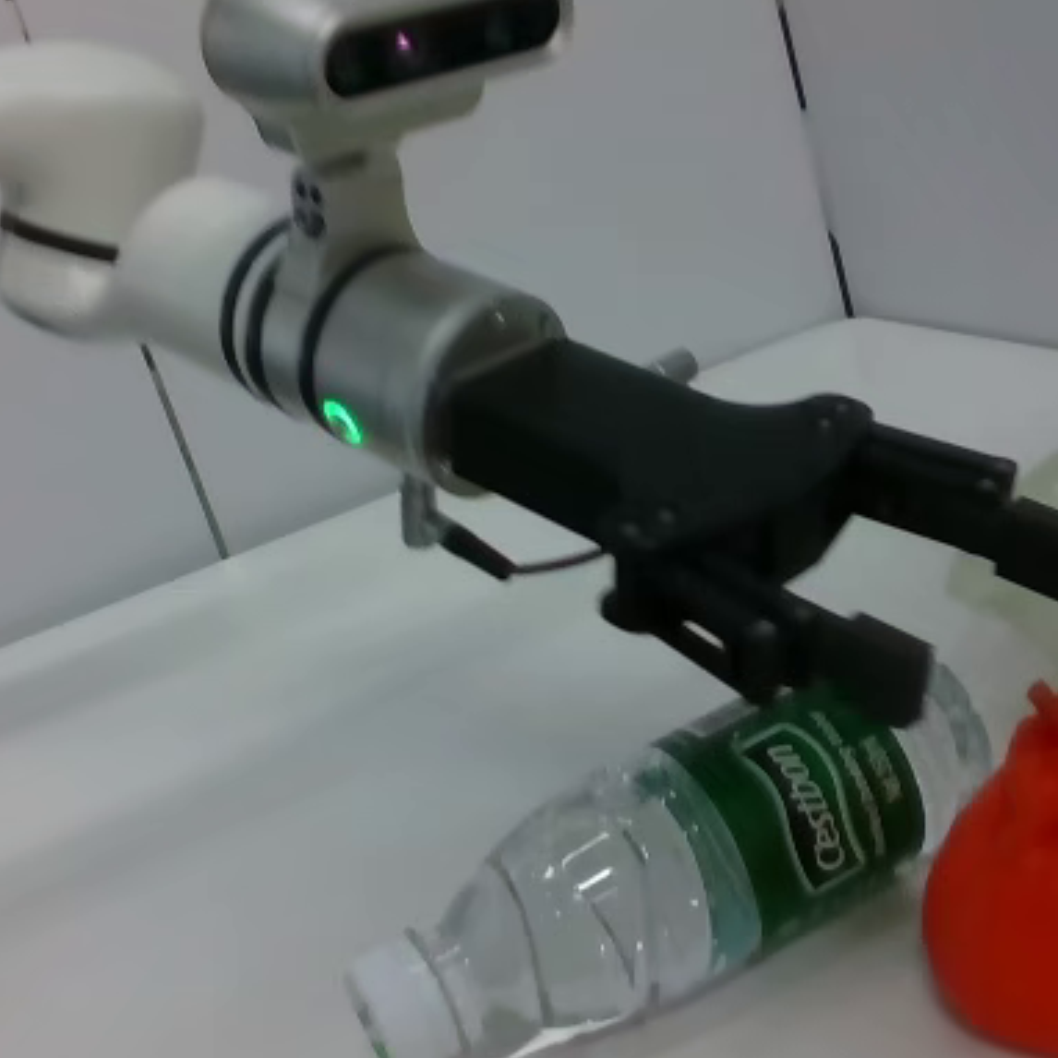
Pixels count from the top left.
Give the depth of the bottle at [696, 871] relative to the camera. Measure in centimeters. about 41.2 cm
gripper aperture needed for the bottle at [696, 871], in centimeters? about 5.8 cm
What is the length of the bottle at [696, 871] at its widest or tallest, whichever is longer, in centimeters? about 18.0 cm
